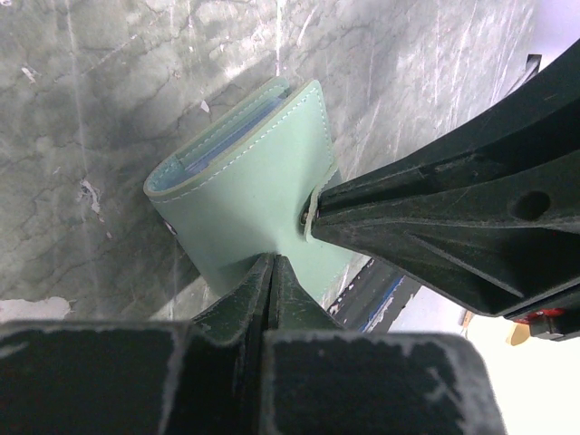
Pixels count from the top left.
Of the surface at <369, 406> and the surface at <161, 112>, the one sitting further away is the surface at <161, 112>.
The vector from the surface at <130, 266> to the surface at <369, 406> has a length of eleven centimetres.
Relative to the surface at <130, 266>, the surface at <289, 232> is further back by three centimetres.
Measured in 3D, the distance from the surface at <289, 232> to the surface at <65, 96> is nine centimetres.
